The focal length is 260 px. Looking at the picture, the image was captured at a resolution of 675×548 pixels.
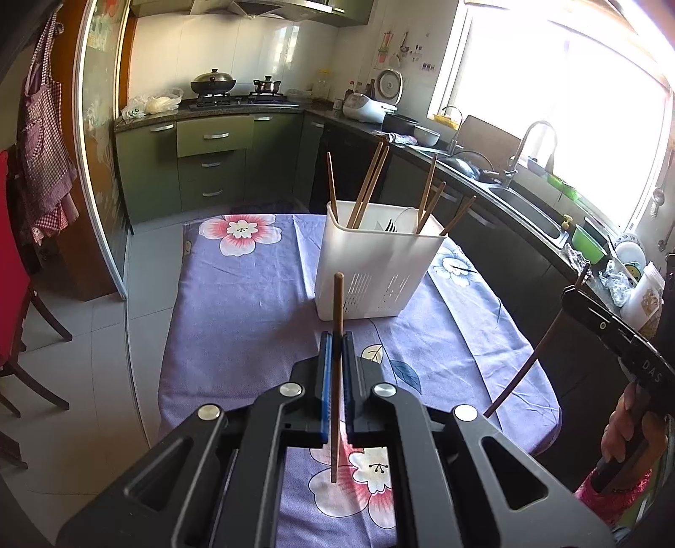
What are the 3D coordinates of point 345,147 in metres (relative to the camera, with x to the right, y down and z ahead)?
(0.054, -0.707, 1.302)

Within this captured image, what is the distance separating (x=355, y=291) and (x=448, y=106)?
1.509 meters

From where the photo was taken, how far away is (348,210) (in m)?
0.305

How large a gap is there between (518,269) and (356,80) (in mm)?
1883

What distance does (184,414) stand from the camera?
0.221 metres

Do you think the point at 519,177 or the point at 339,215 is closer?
the point at 339,215

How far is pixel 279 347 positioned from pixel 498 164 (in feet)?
4.454

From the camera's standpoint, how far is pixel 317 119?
1429mm

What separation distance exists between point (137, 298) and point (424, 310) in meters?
1.373

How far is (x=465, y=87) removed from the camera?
3.894 ft

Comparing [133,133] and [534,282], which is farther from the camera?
[133,133]

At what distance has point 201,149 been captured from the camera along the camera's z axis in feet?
4.090

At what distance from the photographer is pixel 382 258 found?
29.2 cm

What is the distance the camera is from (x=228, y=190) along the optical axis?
1650 mm

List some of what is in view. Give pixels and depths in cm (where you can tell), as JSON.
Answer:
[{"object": "white utensil holder", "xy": [376, 270], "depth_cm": 30.5}, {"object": "purple tablecloth", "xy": [236, 304], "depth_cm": 35.2}, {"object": "chopstick", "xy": [336, 371]}]

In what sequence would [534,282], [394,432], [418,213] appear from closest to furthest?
1. [394,432]
2. [418,213]
3. [534,282]

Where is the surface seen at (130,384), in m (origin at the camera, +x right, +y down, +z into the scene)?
(-0.858, 0.453, 0.763)

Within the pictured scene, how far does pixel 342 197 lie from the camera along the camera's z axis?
1.465 m
